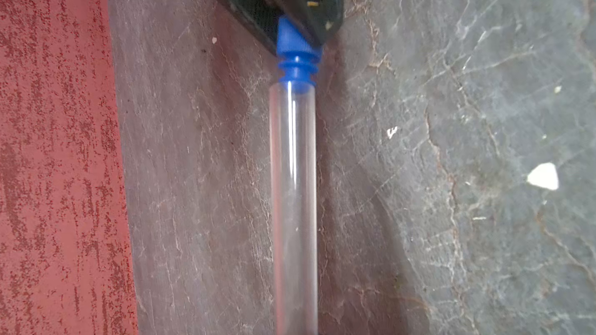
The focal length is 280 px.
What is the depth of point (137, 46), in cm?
36.3
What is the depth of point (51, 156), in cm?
38.8
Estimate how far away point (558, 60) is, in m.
0.095
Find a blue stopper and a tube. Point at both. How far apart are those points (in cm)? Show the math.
Blue stopper: pixel (298, 55), depth ~ 9.1 cm
Tube: pixel (293, 142), depth ~ 8.9 cm
Offset in the image plane ~ 2.7 cm
Depth offset = 9.1 - 8.9 = 0.2 cm
Distance = sqrt(offset in the image plane**2 + depth offset**2) = sqrt(2.7**2 + 0.2**2) = 2.7 cm
